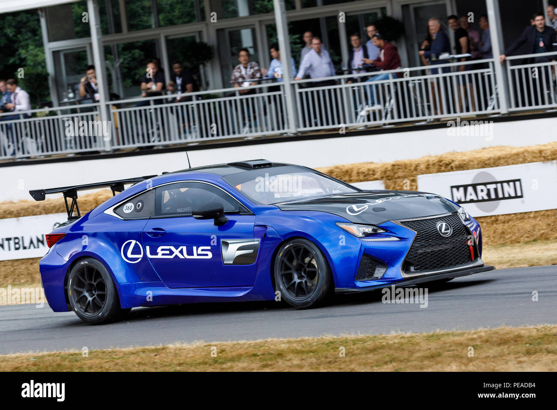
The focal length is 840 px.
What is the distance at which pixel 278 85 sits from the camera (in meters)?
19.6

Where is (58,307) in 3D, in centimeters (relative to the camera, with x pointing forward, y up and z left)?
(1009, -123, 265)

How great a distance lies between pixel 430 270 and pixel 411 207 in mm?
675

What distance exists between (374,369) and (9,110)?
16.7 meters

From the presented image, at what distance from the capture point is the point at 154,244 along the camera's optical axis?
9289 millimetres

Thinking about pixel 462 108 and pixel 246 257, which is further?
pixel 462 108

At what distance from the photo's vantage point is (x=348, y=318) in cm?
792

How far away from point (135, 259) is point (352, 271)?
2685 mm

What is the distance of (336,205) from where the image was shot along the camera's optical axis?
28.2 ft

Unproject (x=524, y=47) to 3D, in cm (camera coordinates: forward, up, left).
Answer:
(1930, 361, -566)

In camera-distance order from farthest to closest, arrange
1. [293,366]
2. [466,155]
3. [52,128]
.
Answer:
[52,128] → [466,155] → [293,366]

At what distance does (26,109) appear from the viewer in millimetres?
20109

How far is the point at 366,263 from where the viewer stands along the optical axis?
811 centimetres

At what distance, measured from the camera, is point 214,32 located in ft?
73.7

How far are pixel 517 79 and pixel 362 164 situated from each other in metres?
3.94

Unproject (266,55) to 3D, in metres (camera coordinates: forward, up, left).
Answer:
(22.19, 3.95, 0.32)

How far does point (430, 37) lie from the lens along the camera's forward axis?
1747 centimetres

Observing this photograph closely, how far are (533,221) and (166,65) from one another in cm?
1323

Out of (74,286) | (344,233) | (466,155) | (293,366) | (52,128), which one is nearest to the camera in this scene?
(293,366)

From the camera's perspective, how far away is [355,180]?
1406cm

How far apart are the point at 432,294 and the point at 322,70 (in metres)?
9.53

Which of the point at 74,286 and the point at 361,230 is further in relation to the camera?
the point at 74,286
